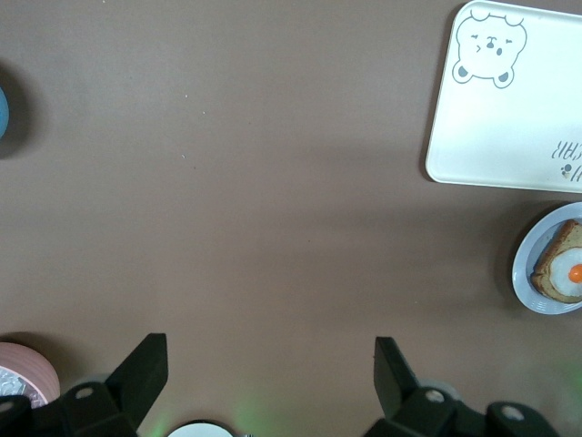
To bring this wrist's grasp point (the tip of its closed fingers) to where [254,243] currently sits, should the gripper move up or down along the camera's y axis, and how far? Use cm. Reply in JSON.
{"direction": "up", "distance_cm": 2.8}

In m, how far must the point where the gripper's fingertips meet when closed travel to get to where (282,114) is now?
0.421

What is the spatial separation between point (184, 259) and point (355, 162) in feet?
1.030

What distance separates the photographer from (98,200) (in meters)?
0.524

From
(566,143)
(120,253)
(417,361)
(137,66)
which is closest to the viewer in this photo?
(137,66)

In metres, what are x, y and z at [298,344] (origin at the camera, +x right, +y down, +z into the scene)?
(0.009, 0.223, 0.644)

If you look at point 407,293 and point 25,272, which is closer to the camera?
point 25,272

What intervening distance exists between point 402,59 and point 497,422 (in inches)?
20.90

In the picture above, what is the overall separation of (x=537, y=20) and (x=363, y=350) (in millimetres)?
609

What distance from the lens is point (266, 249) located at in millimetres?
581

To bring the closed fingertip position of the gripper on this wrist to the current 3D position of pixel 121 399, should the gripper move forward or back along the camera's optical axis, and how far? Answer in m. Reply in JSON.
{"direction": "back", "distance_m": 0.051}

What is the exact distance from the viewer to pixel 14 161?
49.3 centimetres

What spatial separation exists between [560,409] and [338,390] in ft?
1.727

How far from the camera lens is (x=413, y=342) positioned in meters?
0.677

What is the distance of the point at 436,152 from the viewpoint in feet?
1.860

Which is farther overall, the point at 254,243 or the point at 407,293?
the point at 407,293

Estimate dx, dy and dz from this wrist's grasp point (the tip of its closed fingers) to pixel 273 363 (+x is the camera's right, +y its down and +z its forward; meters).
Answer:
(-0.028, 0.198, 0.484)

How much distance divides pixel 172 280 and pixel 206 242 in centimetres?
8.8

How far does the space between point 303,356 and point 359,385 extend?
139 mm

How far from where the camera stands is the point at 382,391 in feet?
0.444

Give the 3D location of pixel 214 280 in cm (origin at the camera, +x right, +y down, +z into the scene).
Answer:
(-13.2, 9.7, 58.6)

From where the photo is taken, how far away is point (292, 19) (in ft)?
1.592

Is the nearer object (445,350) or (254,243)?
(254,243)

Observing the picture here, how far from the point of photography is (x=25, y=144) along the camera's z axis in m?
0.488

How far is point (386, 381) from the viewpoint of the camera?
0.423 feet

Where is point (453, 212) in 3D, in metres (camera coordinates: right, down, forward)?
(0.275, -0.017, 0.606)

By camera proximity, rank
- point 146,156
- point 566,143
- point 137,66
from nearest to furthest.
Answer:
1. point 137,66
2. point 146,156
3. point 566,143
